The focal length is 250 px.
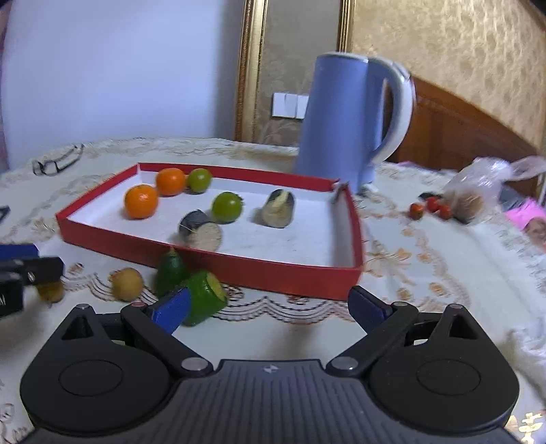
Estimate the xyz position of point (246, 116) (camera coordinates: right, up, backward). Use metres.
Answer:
(-0.081, 0.390, -0.843)

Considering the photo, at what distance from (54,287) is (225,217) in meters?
0.190

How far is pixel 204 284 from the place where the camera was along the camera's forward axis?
0.165 meters

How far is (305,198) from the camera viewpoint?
0.353 m

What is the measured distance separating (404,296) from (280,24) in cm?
93.1

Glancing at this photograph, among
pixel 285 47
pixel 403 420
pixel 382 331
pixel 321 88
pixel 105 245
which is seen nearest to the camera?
pixel 403 420

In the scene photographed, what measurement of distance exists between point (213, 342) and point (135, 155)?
0.491 metres

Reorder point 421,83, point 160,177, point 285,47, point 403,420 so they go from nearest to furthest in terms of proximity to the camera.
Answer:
point 403,420, point 160,177, point 285,47, point 421,83

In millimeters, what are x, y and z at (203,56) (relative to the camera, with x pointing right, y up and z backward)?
(-250, 647, -791)

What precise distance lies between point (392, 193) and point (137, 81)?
0.978 meters

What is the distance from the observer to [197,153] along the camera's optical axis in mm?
532

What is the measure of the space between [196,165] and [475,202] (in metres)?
0.456

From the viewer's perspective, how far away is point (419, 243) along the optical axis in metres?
0.289

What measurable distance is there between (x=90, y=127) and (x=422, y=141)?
144.0cm

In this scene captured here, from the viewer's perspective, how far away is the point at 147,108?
85.5cm

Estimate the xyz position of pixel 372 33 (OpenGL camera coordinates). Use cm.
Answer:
(42.9, 81.0, -77.3)

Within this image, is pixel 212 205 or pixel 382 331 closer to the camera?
pixel 382 331

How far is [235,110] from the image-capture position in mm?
847

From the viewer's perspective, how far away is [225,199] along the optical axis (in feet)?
0.908

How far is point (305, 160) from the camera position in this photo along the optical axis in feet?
1.386

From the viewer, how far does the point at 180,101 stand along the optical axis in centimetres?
86.7

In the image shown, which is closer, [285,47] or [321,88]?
[321,88]

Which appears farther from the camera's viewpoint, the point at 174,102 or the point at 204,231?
the point at 174,102
